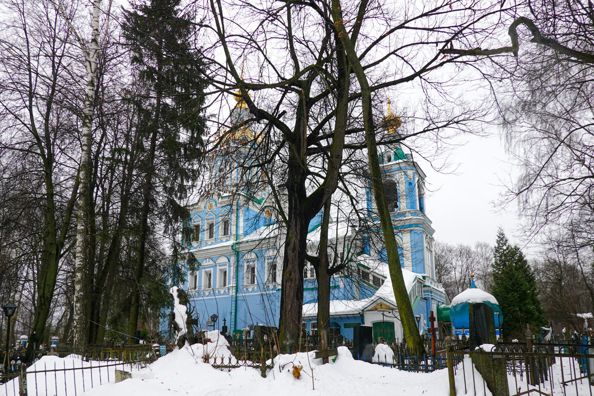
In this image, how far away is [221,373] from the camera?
7.58 meters

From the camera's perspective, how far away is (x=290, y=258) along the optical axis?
11.5 meters

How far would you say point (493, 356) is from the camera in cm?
623

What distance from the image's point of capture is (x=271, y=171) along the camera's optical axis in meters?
12.5

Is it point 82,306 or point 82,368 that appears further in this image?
point 82,306

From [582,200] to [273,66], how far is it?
8.91m

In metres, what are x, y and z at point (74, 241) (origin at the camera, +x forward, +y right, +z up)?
(16.34, -8.22, -1.59)

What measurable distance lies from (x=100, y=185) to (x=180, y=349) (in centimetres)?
1017

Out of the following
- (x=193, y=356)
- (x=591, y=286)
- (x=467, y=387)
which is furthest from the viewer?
(x=591, y=286)

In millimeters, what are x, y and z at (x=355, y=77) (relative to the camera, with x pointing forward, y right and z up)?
(12328, 1635, 3353)

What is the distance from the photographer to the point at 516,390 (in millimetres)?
6512

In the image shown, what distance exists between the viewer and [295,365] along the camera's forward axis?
748 centimetres

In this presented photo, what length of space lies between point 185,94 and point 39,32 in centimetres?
829

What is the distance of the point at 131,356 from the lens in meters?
9.52

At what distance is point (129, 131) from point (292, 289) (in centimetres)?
687

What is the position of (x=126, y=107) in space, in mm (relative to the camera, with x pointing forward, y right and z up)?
(14422, -5561, 2970)

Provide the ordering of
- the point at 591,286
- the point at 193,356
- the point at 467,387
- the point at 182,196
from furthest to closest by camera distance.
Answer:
the point at 591,286, the point at 182,196, the point at 193,356, the point at 467,387

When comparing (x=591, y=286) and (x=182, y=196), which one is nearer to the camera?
(x=182, y=196)

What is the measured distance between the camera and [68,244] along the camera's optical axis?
59.9 ft

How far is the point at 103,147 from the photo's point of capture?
637 inches

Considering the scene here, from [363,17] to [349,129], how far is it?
3.17m

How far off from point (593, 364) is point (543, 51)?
22.8 ft

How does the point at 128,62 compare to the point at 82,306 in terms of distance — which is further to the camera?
the point at 128,62
